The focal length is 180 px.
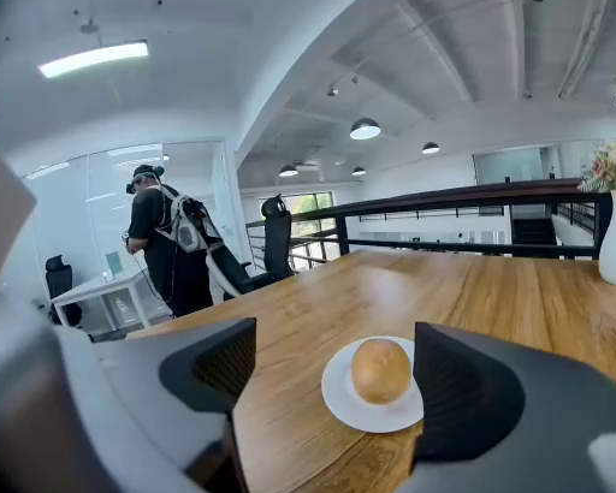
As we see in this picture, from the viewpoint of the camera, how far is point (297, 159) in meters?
5.993

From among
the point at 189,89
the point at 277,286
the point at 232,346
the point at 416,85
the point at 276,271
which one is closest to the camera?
the point at 232,346

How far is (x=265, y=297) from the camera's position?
559 mm

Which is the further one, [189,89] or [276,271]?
[189,89]

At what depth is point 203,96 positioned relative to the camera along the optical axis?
2272mm

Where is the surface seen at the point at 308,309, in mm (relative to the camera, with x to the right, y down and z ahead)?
(0, 156, 439)

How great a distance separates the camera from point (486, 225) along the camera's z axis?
3764 millimetres

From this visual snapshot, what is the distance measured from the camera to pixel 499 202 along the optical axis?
0.413m

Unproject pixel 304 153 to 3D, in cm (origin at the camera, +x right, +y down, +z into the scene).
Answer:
(-16.4, -330.2, 600.6)

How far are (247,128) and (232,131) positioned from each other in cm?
74.8

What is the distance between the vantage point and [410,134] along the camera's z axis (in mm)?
4876

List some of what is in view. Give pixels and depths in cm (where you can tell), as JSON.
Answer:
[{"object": "wooden bench", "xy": [511, 302]}, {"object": "bread roll", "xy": [380, 372], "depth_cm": 16.0}, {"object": "white plate", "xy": [344, 408]}]

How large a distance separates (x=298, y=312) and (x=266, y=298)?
151mm

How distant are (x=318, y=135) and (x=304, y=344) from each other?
610.6 centimetres

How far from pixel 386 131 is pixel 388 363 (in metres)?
6.675

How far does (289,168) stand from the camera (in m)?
5.161

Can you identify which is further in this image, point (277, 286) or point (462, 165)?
point (462, 165)

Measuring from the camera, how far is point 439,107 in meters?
3.535
